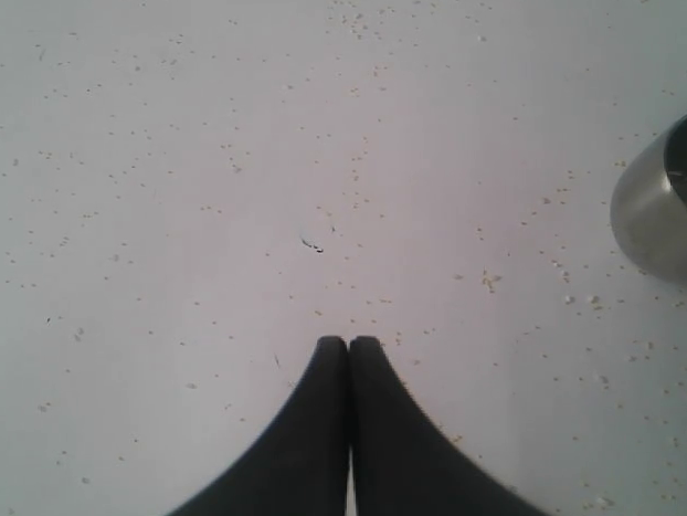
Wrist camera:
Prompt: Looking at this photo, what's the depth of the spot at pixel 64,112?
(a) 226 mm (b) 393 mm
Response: b

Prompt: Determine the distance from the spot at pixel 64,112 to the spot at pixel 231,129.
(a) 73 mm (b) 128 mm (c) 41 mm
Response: b

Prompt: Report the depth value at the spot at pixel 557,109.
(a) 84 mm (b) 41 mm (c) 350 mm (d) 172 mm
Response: c

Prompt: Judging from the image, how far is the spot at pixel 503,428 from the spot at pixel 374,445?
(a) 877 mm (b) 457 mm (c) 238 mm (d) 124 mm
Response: c

